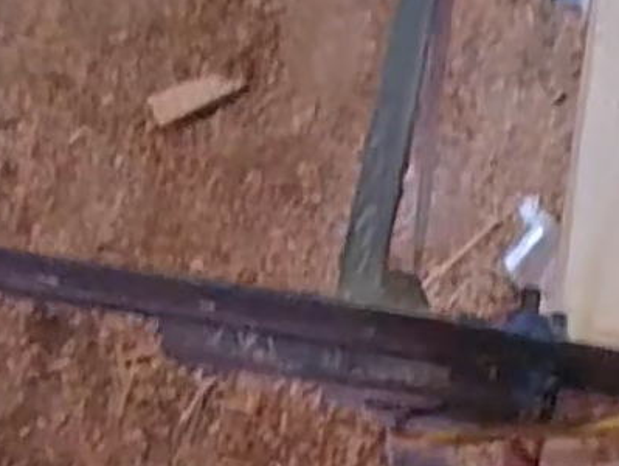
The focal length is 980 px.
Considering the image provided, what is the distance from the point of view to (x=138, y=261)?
137.7cm

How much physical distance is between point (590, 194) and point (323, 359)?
0.161 metres

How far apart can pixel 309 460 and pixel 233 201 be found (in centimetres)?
38.8

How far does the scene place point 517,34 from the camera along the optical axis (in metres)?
1.438

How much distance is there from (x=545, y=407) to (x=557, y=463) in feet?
0.090

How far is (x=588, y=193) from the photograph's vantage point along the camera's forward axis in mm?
491

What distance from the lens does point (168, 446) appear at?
1.261 meters

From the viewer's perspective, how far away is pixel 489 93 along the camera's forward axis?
1.398m

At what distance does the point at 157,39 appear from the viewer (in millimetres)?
1521

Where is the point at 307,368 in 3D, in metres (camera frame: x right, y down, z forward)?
(-0.001, 0.072, 0.515)

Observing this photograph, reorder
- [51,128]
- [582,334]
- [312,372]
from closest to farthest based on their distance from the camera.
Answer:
[582,334] < [312,372] < [51,128]

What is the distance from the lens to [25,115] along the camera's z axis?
1.463 meters

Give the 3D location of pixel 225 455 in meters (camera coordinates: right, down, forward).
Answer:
(-0.108, 0.289, 1.262)

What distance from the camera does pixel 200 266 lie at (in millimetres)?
1360

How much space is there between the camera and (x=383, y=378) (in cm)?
50.6

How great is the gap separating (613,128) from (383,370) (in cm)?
17.3

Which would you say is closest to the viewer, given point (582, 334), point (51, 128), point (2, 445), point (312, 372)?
point (582, 334)

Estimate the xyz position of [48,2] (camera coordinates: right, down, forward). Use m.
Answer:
(-0.397, -0.351, 1.540)

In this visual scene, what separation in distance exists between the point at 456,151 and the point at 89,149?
530 millimetres

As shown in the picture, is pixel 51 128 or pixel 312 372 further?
pixel 51 128

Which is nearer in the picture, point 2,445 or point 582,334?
point 582,334

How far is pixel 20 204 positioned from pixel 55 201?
0.047m
